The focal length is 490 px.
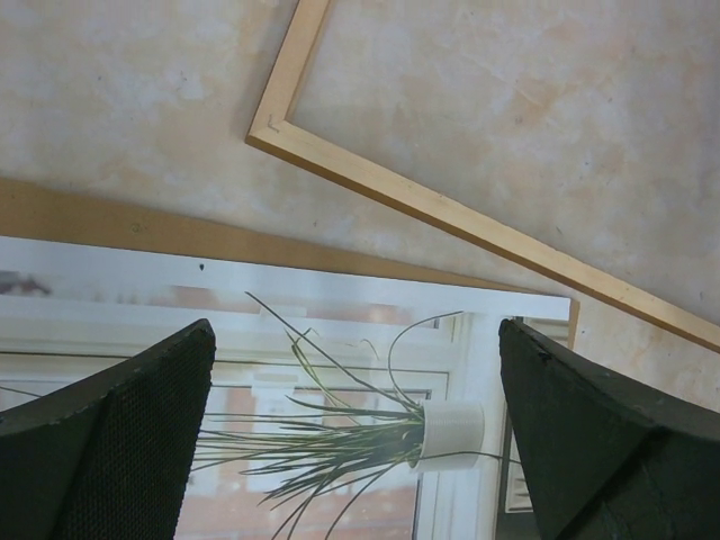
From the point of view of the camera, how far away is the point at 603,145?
1.195 feet

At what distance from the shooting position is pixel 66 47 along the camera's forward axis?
9.59 inches

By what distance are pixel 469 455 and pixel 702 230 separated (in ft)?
0.902

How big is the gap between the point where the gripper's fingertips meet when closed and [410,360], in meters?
0.166

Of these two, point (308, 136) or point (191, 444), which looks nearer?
point (191, 444)

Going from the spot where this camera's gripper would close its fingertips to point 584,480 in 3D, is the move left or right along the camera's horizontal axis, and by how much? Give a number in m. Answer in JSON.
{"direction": "right", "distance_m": 0.045}

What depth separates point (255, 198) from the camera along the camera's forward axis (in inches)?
10.90

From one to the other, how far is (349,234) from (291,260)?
0.039 meters

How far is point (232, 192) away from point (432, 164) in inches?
5.05

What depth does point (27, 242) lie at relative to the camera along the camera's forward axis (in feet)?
0.775

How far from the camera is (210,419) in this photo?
0.877 feet

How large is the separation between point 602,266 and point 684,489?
1.084 ft

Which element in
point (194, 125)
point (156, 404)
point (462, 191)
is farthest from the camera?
point (462, 191)

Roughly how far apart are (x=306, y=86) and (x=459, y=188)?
0.384 feet

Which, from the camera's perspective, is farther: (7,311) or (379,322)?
(379,322)

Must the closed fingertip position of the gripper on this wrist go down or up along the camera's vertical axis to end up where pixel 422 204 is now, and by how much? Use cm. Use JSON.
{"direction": "up", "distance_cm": 5.9}

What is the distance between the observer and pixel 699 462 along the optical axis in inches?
2.50

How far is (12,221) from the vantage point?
0.769 feet

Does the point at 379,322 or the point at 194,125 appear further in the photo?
the point at 379,322

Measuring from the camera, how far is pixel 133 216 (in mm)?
253

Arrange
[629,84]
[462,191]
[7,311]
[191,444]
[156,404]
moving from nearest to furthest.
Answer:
1. [156,404]
2. [191,444]
3. [7,311]
4. [462,191]
5. [629,84]

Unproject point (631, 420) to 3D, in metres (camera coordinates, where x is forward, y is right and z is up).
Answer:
(0.079, 0.044, -0.024)

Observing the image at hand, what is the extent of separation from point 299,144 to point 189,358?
170 mm

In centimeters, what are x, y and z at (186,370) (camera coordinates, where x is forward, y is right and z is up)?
(12.3, -4.4, -2.5)

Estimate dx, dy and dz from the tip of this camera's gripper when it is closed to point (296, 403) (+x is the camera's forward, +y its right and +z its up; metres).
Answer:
(0.134, -0.036, -0.058)

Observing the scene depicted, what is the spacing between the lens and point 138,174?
255 mm

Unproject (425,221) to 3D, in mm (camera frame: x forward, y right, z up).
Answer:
(311, 42, 31)
